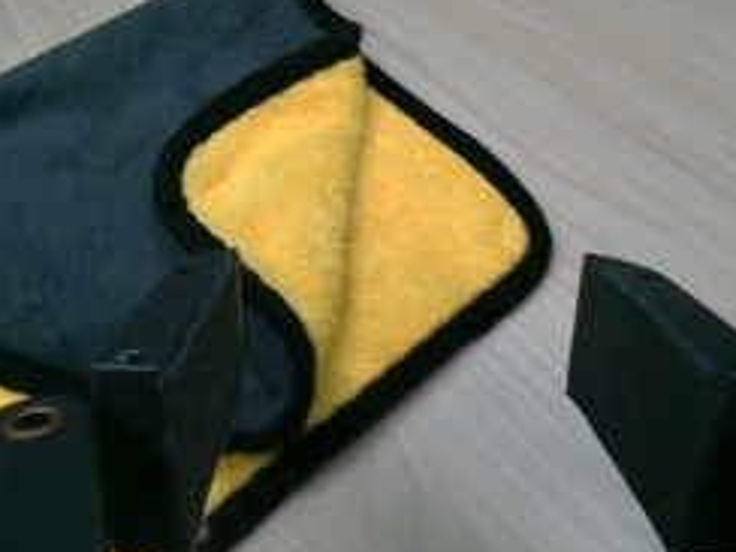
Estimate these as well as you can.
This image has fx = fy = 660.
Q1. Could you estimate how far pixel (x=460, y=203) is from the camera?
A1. 22.1 cm.

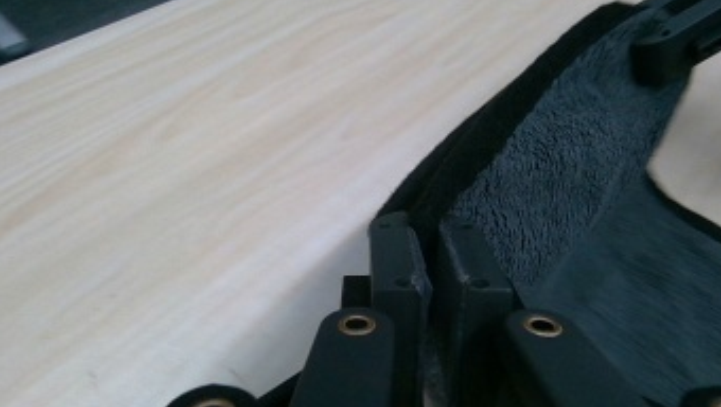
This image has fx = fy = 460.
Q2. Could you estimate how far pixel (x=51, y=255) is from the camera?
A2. 20.9 cm.

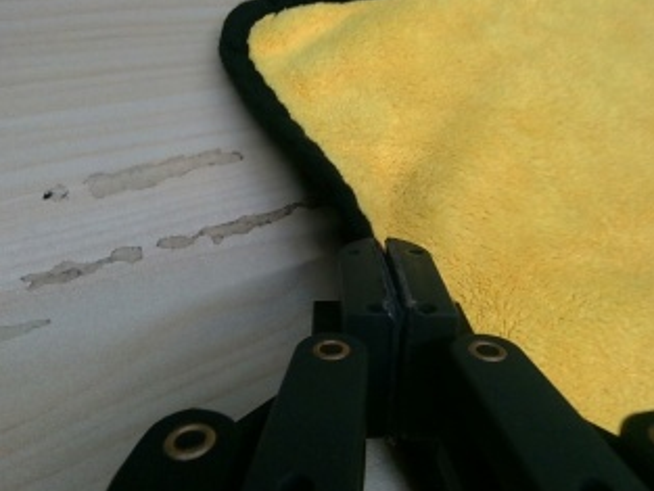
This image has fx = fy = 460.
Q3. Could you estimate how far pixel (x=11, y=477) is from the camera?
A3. 10.0 cm.

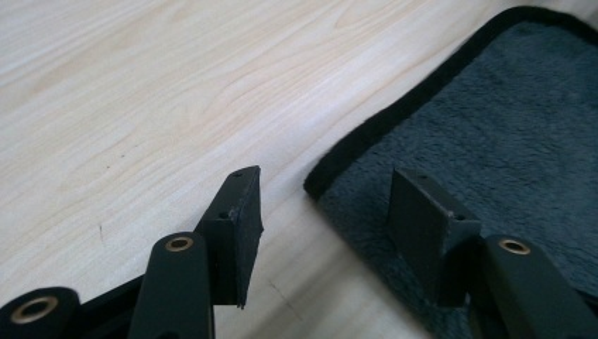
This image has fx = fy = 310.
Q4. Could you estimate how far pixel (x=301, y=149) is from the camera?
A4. 14.7 cm.

